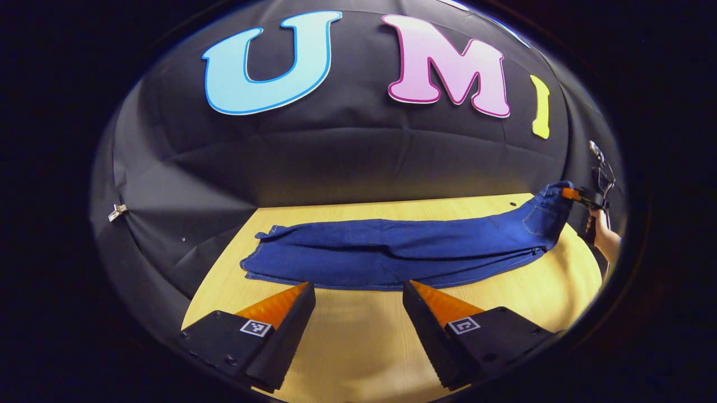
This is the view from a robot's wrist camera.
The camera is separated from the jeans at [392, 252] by 34 centimetres.
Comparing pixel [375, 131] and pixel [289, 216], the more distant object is pixel [289, 216].
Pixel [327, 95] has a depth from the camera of 29 centimetres.
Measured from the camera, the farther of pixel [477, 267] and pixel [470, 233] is pixel [470, 233].
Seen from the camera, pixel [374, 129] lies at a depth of 35 centimetres.
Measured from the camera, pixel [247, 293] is 28 centimetres away.
